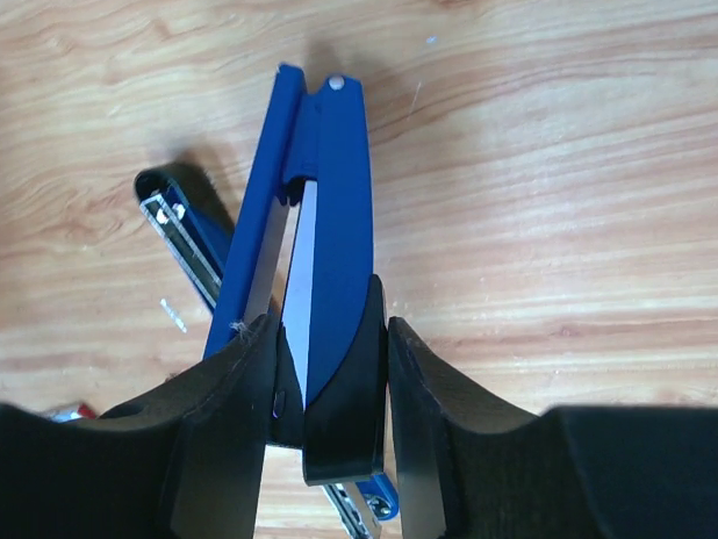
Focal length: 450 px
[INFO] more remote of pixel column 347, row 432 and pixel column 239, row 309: pixel column 239, row 309
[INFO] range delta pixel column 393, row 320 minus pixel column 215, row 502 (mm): 67
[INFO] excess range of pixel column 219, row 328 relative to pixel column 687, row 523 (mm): 125
